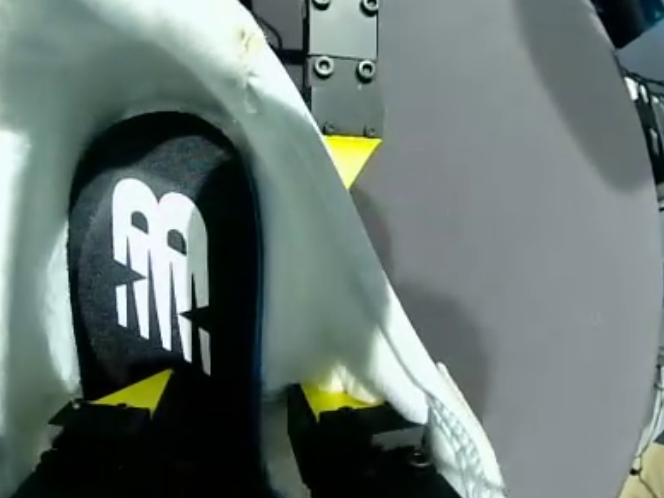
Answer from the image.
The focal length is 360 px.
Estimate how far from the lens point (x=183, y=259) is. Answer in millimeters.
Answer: 107 millimeters.
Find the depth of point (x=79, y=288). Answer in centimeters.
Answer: 9.7 centimeters.
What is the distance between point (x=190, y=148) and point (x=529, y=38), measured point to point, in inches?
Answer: 8.8 inches.
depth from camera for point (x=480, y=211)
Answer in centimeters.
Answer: 16.3 centimeters.
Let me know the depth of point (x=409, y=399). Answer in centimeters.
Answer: 7.6 centimeters.
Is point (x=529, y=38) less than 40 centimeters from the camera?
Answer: Yes.
